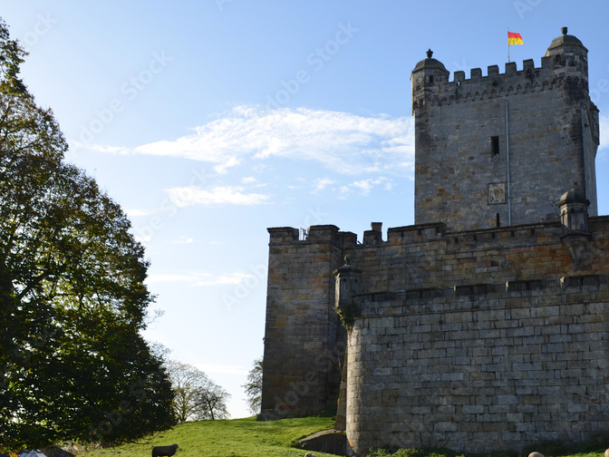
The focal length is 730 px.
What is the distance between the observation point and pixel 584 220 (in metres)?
26.0

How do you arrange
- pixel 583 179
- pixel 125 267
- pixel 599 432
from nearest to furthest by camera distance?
pixel 599 432 → pixel 125 267 → pixel 583 179

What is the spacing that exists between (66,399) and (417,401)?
9.42m

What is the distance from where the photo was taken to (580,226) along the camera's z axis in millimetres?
25946

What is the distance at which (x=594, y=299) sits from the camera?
19051 mm

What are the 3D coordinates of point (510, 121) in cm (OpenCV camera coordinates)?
(1004, -523, 3515)

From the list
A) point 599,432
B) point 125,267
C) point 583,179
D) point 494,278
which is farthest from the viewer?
point 583,179

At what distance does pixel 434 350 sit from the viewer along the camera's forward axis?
20.9 m

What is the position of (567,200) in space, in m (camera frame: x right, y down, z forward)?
(9.71, -1.03, 26.38)

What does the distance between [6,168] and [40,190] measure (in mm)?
1016

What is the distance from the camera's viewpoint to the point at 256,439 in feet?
79.2

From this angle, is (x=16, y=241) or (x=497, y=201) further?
(x=497, y=201)

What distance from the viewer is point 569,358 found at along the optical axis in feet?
62.1

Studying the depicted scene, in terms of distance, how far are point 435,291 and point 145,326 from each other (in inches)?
337

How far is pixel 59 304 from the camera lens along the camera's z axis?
20.9 metres

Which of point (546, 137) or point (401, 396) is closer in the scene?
point (401, 396)

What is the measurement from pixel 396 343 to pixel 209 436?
8354 millimetres

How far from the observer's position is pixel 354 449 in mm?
21282

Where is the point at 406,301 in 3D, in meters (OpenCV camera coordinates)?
(3.08, 2.20, 21.82)

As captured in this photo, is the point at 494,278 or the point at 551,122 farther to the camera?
the point at 551,122

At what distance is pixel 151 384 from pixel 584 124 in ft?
79.4

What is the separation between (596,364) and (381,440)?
638 centimetres

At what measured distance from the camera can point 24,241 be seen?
67.1ft
